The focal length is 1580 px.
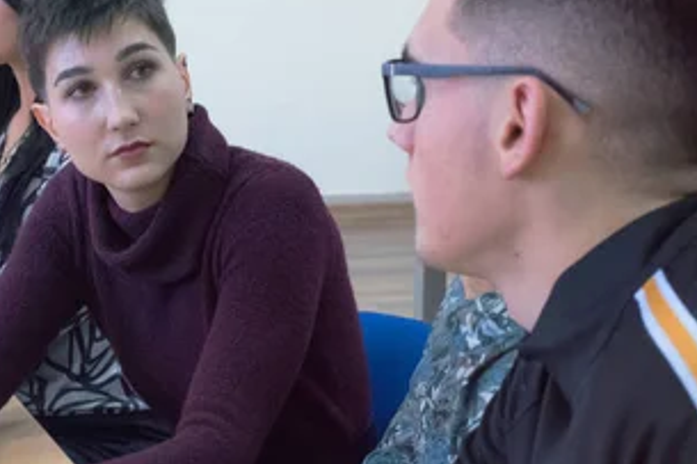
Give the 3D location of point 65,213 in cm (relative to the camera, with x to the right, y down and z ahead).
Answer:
(-33, -2, 185)

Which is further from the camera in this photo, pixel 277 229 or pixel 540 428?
pixel 277 229

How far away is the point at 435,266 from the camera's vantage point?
3.37 feet

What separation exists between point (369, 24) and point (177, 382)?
4.45 meters

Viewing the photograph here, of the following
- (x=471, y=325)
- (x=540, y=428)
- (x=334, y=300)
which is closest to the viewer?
(x=540, y=428)

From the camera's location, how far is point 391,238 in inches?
232

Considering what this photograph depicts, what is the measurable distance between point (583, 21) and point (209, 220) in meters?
0.83

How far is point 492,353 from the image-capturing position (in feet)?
4.57

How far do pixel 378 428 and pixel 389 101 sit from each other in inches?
35.6

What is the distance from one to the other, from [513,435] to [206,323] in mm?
756

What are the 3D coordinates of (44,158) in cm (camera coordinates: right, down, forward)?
(-42, -10, 216)

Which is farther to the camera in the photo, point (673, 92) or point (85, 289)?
point (85, 289)

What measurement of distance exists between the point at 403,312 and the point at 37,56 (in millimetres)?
2944

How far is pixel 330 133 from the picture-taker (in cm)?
615

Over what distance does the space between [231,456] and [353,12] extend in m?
4.72

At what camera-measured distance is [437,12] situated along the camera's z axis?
1030 mm

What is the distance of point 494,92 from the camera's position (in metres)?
0.97

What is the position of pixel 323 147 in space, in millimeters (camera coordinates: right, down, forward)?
(-98, -327, 6146)

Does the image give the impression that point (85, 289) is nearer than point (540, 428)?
No

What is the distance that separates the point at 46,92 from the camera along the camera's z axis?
183 cm

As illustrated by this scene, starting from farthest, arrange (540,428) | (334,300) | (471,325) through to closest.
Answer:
1. (334,300)
2. (471,325)
3. (540,428)

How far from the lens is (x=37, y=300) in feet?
5.93

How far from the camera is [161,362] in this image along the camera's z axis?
1.81 meters
